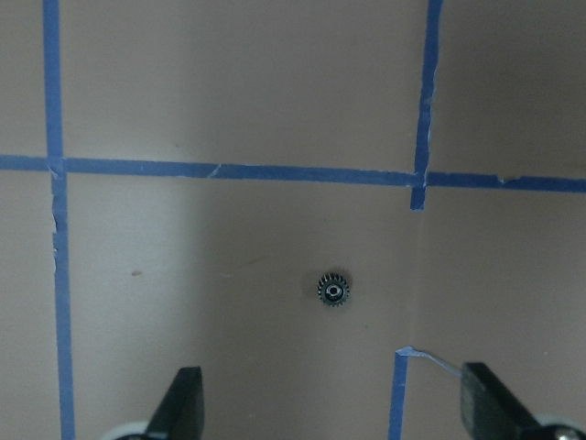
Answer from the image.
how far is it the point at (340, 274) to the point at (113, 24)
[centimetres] The point at (340, 274) and the point at (113, 24) are 22.1 centimetres apart.
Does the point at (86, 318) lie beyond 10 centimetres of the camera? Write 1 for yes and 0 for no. 1
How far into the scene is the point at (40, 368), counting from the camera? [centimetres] The point at (40, 368) has a depth from the camera of 30.3 centimetres.
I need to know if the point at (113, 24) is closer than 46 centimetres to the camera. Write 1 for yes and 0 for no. 1
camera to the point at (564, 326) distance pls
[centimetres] From where the picture was taken, the point at (564, 326) is about 31.3 centimetres away.
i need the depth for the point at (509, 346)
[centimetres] The camera is separated from the point at (509, 346) by 31.4 centimetres.
